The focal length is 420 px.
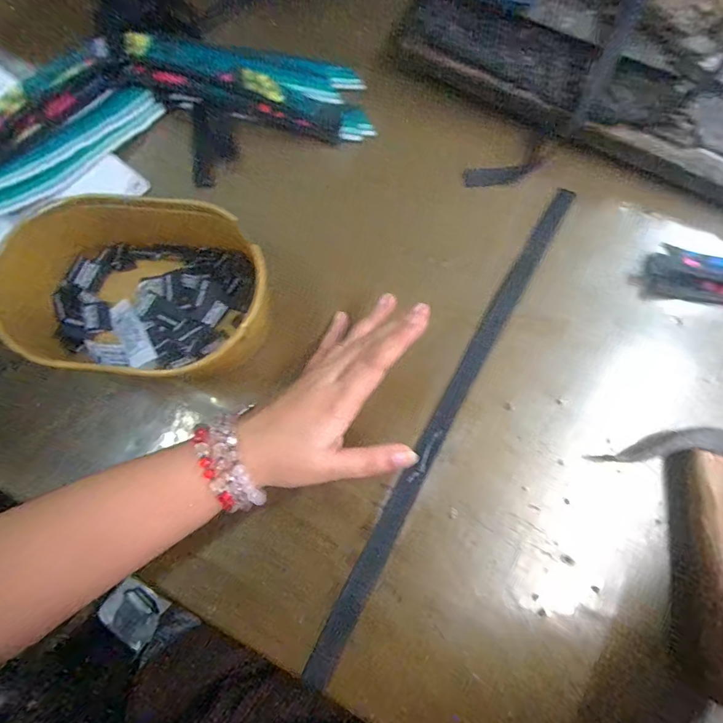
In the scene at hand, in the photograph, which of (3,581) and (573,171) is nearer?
(3,581)

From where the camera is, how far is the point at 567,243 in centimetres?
35.3

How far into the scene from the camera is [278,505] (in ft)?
0.997

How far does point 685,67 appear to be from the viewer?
1.039ft

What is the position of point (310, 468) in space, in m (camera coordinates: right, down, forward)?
(-0.033, 0.069, 0.267)

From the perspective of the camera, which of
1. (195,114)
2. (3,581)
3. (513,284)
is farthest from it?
(195,114)

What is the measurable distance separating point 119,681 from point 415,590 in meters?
0.200

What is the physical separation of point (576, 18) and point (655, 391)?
0.298 m

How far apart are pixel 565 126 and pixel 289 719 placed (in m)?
0.494

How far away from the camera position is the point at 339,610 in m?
0.289

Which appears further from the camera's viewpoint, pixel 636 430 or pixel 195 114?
pixel 195 114

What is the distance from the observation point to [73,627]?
0.265 m

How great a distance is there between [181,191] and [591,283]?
39.4cm

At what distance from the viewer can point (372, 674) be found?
27.9cm

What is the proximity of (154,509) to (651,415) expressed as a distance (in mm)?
355

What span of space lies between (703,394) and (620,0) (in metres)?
0.304

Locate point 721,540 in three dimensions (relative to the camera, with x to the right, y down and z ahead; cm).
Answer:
(23.6, 11.7, 27.2)

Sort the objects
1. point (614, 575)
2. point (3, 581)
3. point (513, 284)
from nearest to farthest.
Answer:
1. point (3, 581)
2. point (614, 575)
3. point (513, 284)

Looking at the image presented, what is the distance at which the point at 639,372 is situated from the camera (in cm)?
32.3

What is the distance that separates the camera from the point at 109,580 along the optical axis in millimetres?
272

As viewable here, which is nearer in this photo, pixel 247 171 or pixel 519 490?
pixel 519 490

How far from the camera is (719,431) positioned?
0.976 feet

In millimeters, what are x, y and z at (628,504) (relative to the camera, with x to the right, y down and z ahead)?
(191, 103, 298)
